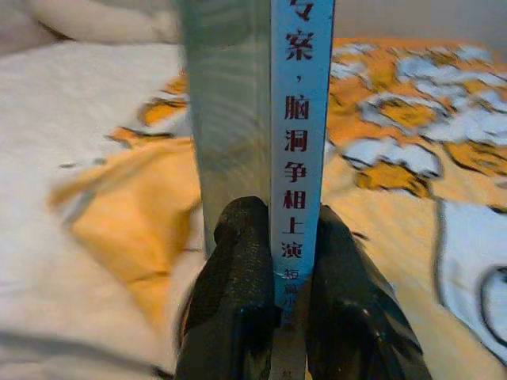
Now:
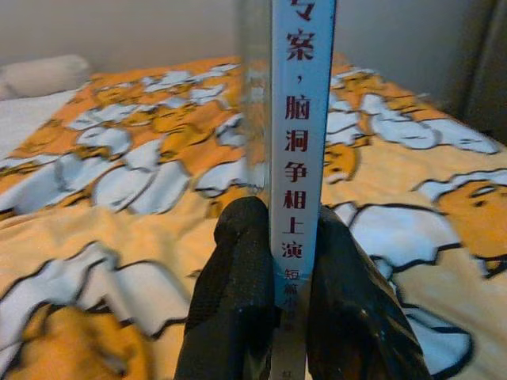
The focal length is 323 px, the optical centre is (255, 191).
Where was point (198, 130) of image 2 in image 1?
[337, 102]
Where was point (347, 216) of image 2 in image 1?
out of view
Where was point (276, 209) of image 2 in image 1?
moved
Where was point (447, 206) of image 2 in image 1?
out of view
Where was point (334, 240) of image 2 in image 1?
on the gripper
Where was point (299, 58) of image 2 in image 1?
moved
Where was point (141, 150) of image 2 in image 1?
hidden
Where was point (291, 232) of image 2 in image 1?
moved
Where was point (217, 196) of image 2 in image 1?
[362, 168]
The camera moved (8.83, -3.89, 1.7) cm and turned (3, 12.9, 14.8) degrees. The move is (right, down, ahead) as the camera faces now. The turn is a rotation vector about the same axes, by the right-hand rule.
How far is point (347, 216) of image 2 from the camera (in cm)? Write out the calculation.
In image 1: out of view, so can't triangulate
Depth ~ 36.7 cm
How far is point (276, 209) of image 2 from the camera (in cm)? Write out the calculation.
In image 1: it moved, so can't triangulate
Depth ~ 6.6 cm
